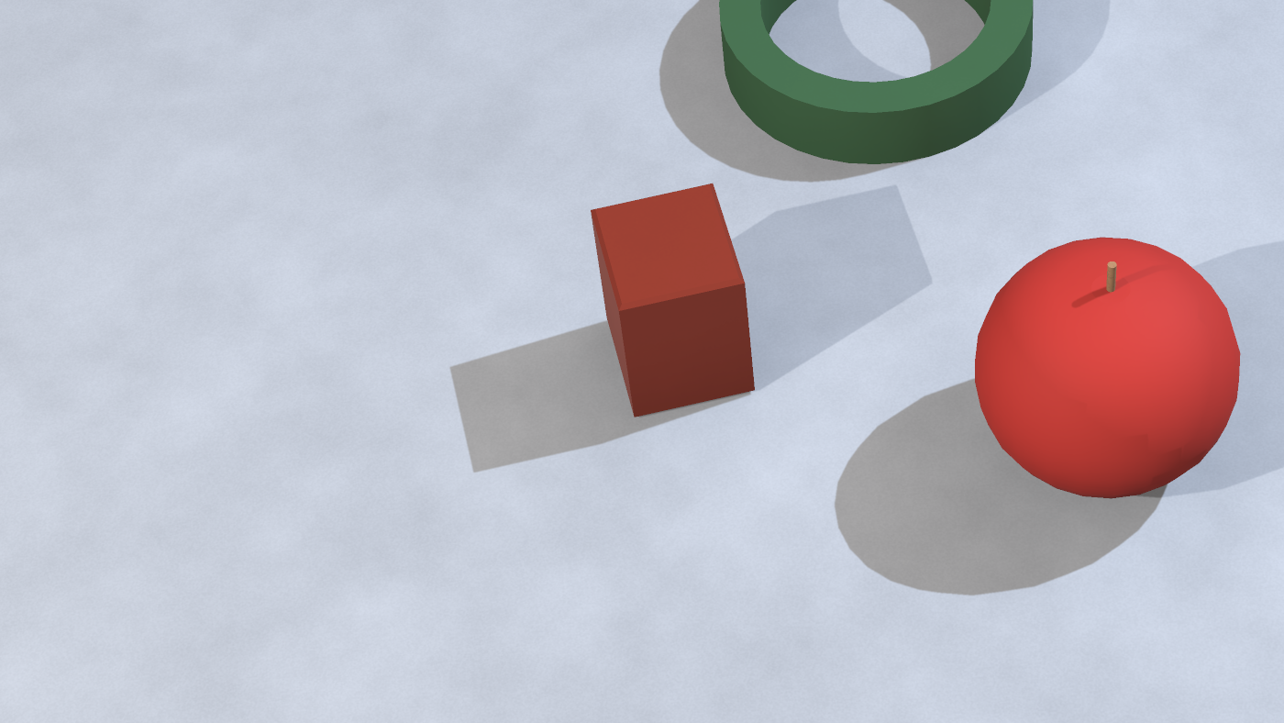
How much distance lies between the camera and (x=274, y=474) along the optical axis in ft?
2.919

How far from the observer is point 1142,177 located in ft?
3.069

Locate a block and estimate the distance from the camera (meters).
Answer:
(674, 299), 0.853 meters

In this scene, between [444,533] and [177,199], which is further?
[177,199]

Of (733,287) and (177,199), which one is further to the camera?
(177,199)

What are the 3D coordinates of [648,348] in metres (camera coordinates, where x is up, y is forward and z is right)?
(0.004, 0.867, 0.002)

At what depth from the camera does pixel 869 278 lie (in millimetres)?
919

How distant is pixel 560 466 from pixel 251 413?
101 millimetres

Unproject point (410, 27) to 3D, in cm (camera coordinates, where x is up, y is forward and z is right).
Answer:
(11.5, 100.9, -8.0)

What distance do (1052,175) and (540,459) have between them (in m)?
0.194

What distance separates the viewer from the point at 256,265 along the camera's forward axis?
37.21 inches

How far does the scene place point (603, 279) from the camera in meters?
0.887

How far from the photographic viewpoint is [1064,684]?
81.7 centimetres

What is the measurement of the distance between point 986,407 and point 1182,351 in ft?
0.199

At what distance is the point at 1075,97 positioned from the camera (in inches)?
37.81

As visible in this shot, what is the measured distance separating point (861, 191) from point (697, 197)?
87 mm

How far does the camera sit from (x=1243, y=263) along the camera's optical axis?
909mm

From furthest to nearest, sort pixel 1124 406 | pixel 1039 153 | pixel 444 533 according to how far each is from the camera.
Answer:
1. pixel 1039 153
2. pixel 444 533
3. pixel 1124 406
